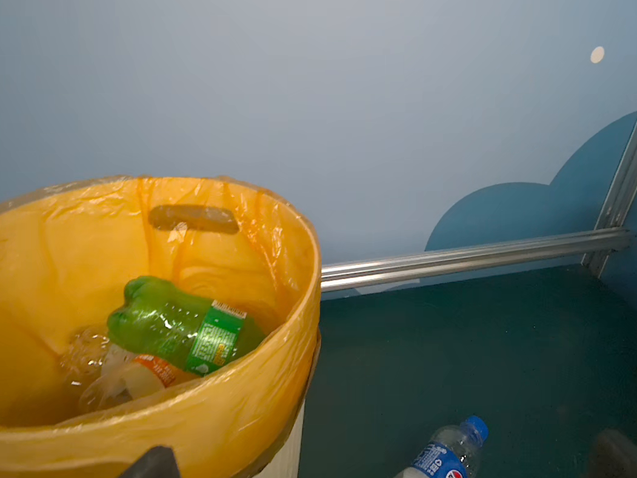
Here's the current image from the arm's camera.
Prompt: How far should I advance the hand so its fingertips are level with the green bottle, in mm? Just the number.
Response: 199

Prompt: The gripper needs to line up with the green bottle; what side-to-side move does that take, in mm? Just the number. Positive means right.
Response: -172

